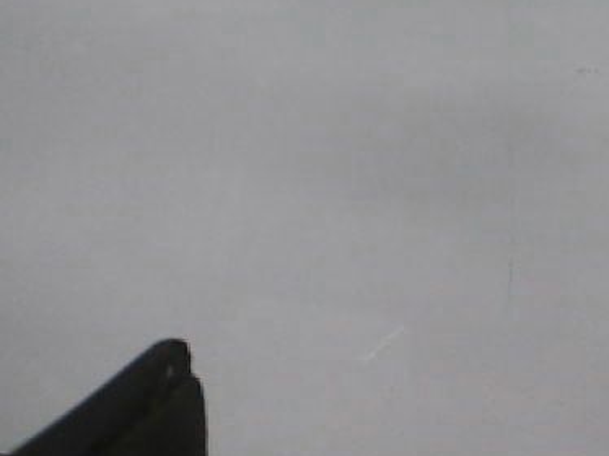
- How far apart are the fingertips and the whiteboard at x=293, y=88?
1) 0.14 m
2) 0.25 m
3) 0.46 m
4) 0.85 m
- 2
